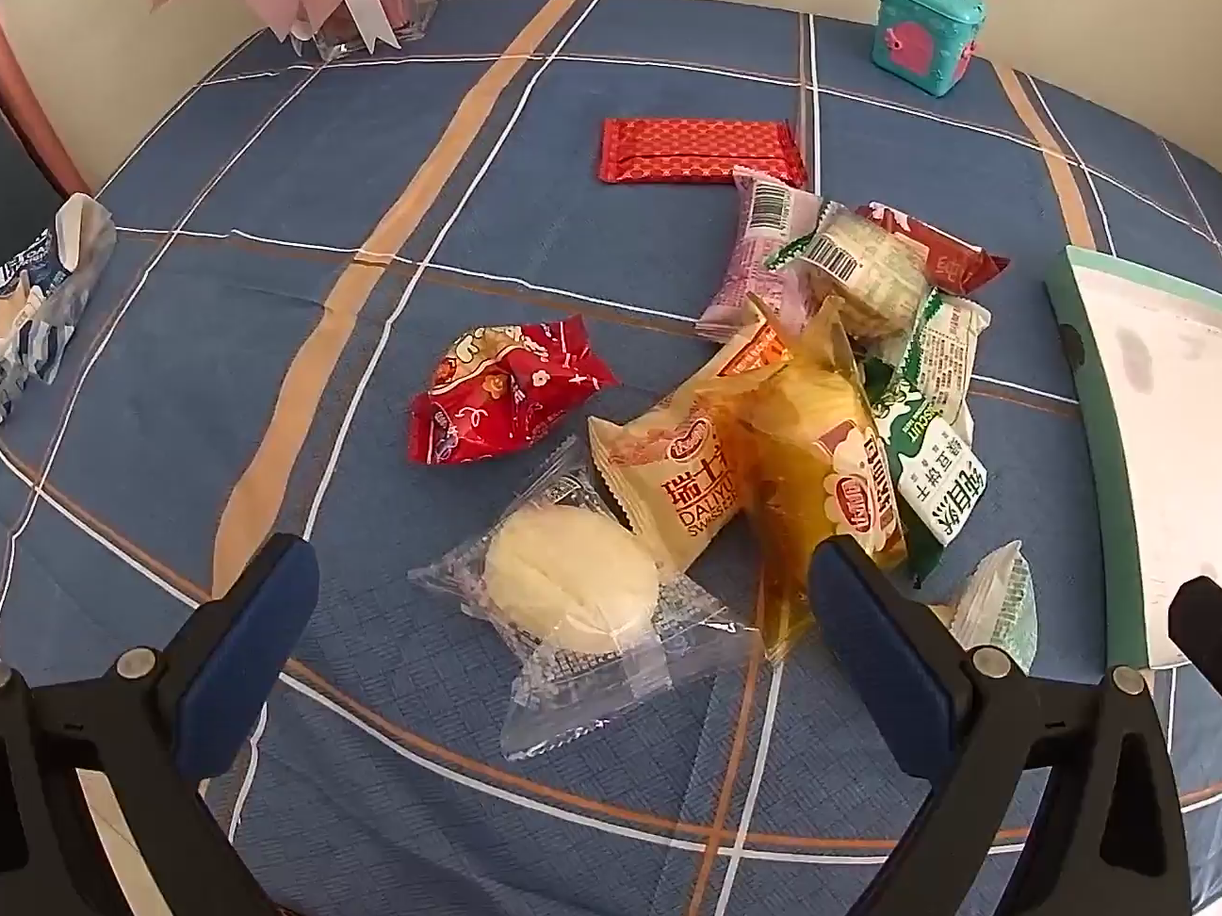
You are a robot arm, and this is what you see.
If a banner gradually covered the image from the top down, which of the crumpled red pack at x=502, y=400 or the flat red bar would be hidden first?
The flat red bar.
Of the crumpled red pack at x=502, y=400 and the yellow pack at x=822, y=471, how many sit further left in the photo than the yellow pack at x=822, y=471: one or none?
One.
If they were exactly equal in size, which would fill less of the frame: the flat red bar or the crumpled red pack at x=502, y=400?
The flat red bar.
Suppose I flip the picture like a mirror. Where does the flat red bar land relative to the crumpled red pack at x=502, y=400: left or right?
Left.
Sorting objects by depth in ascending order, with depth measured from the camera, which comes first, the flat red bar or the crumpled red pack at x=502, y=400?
The crumpled red pack.
